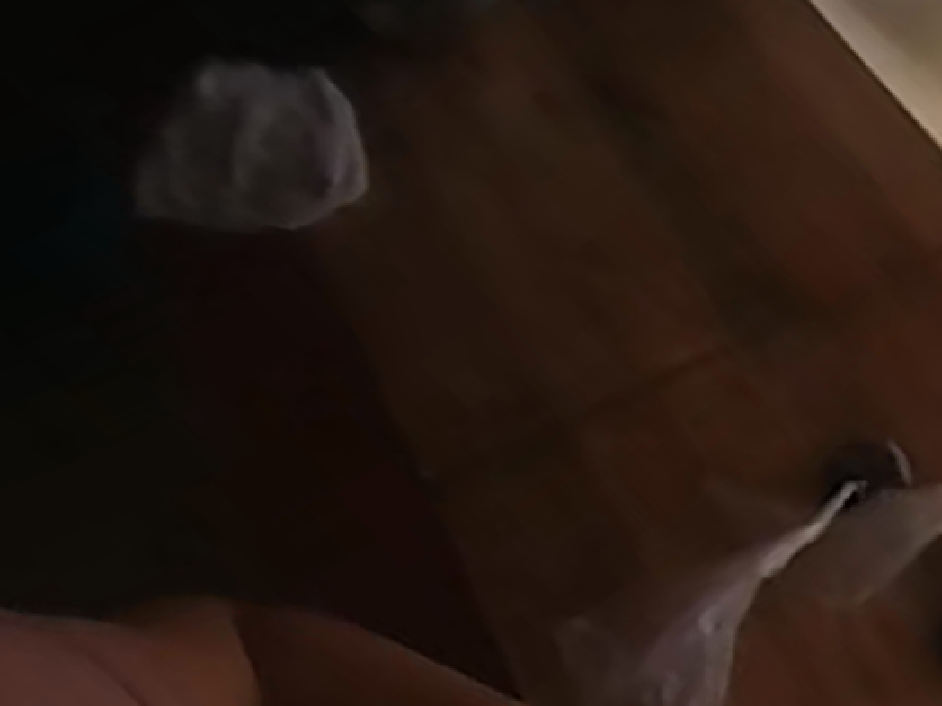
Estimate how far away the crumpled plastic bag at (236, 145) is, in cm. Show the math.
Edge pixels: (135, 174), (368, 174)
Real span ≈ 16.1 cm
Span in pixels = 368 - 135 = 233 px
Focal length ≈ 1280 px
Distance = focal length × real span / span in pixels = 1280 × 16.1 / 233 = 88.4 cm
